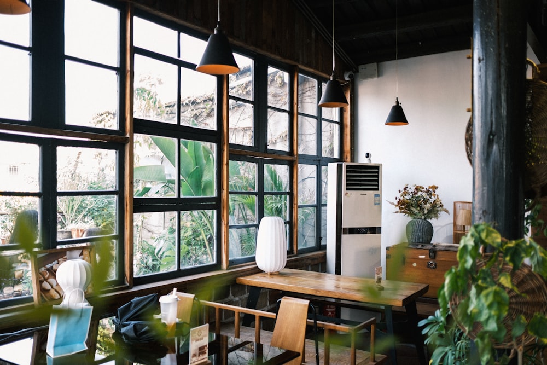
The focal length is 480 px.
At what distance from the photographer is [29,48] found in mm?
3010

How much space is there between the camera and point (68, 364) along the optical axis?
69.7 inches

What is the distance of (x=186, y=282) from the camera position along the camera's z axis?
3930 millimetres

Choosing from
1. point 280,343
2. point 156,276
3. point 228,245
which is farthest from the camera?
point 228,245

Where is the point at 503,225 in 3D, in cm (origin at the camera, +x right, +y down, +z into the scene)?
(95, 18, 201)

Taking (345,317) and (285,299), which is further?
(345,317)

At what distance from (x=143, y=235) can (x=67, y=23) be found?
5.28ft

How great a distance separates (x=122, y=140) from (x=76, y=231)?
728 millimetres

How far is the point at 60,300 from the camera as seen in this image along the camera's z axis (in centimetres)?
289

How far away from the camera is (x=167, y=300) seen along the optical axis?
7.72 ft

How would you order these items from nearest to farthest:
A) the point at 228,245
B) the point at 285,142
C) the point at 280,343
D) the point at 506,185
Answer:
the point at 506,185, the point at 280,343, the point at 228,245, the point at 285,142

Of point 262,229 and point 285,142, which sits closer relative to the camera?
point 262,229

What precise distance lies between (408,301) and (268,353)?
1847mm

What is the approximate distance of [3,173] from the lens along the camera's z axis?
289 centimetres

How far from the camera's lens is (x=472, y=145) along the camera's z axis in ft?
7.34

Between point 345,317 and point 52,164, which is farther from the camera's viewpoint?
point 345,317

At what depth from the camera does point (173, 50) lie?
4066 millimetres

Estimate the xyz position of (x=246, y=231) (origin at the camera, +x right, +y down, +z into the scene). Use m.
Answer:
(-0.27, 0.49, 4.80)

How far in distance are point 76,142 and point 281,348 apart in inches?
75.6

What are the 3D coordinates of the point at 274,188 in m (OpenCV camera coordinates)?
(0.01, 0.06, 5.24)

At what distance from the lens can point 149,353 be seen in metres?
2.10

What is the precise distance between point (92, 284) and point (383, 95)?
6.33 meters

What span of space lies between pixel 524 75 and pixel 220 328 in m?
2.72
